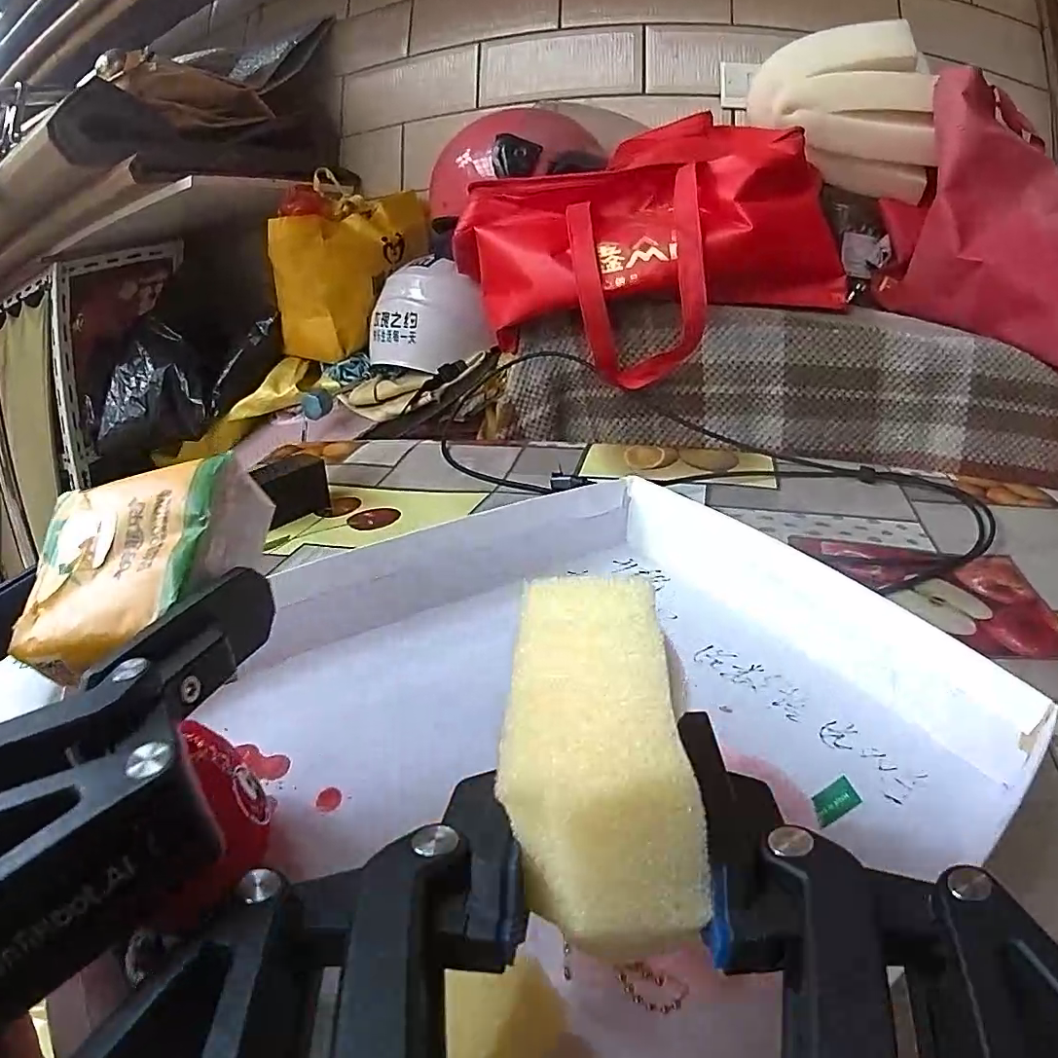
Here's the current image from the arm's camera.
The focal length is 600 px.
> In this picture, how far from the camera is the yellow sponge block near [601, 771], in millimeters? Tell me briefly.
The depth of the yellow sponge block near [601, 771] is 81 mm.
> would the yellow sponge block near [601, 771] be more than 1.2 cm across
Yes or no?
yes
